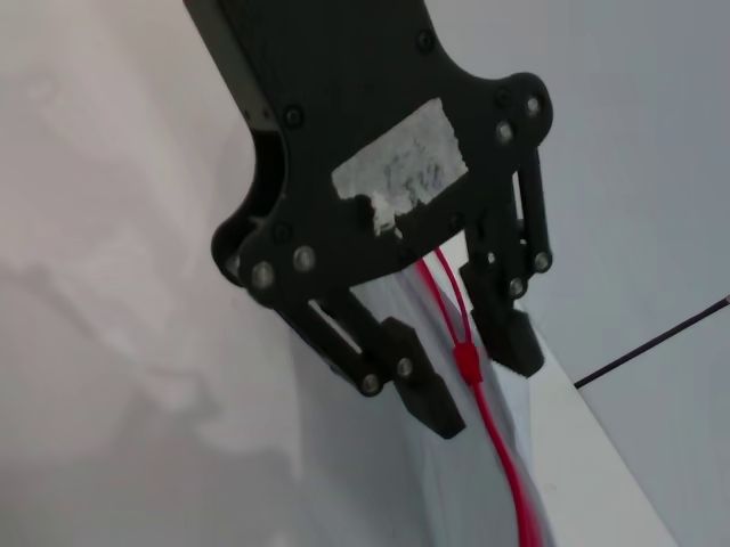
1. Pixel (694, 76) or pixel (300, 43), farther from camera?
pixel (694, 76)
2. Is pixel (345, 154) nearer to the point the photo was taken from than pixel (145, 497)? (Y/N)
Y
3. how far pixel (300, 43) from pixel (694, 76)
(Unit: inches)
12.4 inches
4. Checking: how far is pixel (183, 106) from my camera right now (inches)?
15.8 inches
